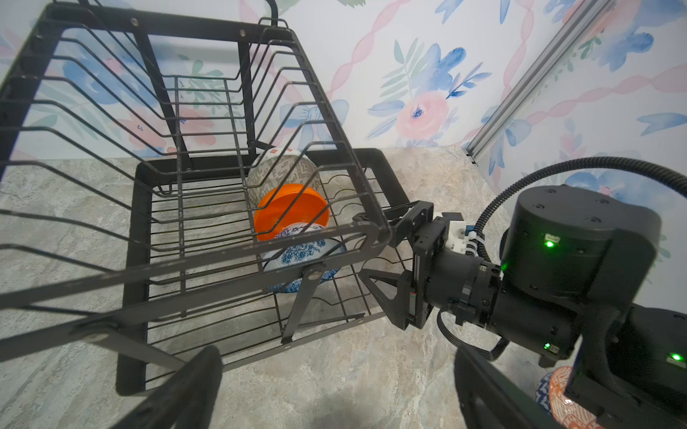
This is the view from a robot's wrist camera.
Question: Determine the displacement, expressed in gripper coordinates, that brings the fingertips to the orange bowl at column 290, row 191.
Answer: left 62 millimeters / down 26 millimeters / forward 249 millimeters

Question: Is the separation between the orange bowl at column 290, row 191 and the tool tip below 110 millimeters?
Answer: nope

